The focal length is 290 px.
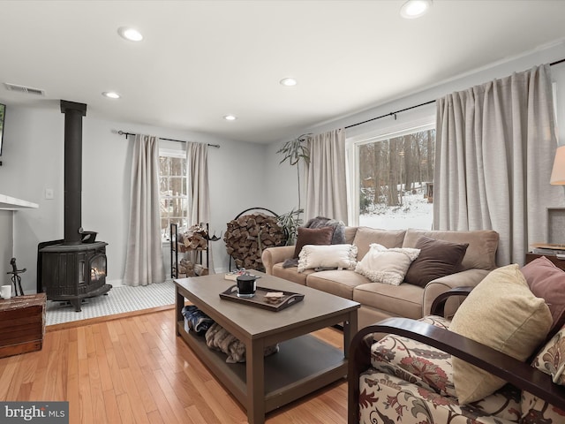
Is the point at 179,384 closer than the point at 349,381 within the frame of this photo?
No

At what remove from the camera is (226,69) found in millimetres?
2648

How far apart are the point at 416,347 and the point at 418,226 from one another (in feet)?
7.58

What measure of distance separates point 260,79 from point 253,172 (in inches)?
109

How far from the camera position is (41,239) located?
12.1 ft

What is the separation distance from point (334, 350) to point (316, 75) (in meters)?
2.38

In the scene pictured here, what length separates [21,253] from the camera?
357cm

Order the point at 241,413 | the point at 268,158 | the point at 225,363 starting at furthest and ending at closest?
the point at 268,158, the point at 225,363, the point at 241,413

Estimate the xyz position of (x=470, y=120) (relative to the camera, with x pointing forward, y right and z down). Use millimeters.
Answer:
(2652, 1705, -827)

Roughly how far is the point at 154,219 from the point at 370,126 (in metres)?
3.29

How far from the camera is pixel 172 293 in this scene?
149 inches

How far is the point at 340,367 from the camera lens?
1777 mm

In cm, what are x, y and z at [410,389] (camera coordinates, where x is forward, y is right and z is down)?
(110, 48, 66)

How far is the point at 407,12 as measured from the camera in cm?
189

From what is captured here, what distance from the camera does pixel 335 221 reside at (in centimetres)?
354

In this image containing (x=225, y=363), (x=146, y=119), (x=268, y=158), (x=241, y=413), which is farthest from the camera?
(x=268, y=158)

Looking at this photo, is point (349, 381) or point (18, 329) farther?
point (18, 329)

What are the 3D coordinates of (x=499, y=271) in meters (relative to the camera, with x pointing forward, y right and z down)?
(1.21, 0.90, 0.25)

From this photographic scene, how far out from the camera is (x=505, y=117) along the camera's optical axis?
2.48 m

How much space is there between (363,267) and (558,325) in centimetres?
175

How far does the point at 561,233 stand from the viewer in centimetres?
214

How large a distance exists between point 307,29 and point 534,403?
228 centimetres

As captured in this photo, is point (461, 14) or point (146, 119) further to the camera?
point (146, 119)
